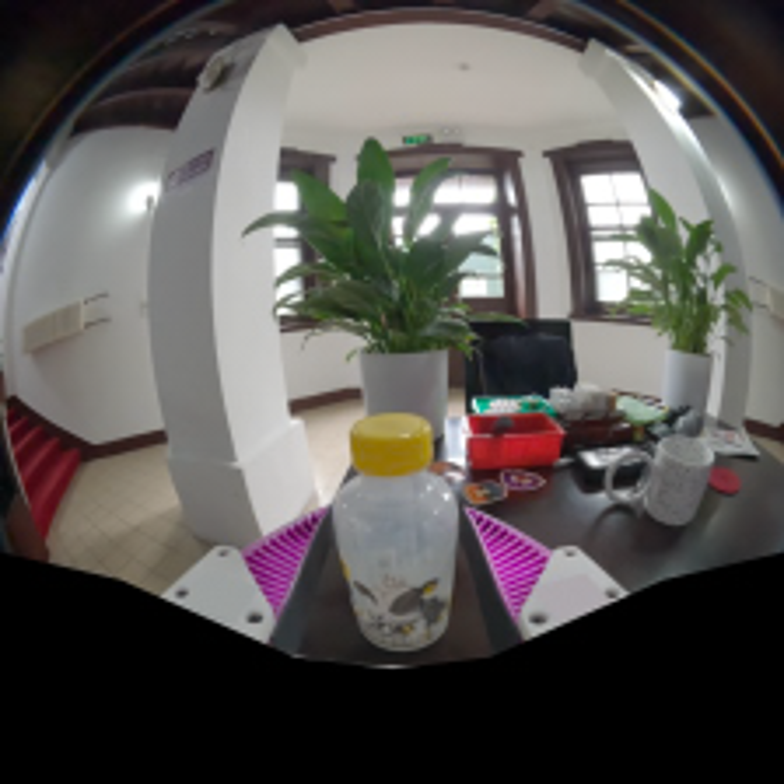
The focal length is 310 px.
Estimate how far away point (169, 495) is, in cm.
156.2
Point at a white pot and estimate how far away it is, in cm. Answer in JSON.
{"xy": [390, 383], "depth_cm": 50.7}
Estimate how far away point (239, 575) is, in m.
0.077
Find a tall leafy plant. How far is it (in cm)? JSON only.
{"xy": [404, 299], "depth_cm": 47.8}
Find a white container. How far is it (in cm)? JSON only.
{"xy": [397, 523], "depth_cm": 13.3}
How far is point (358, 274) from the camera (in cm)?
46.7
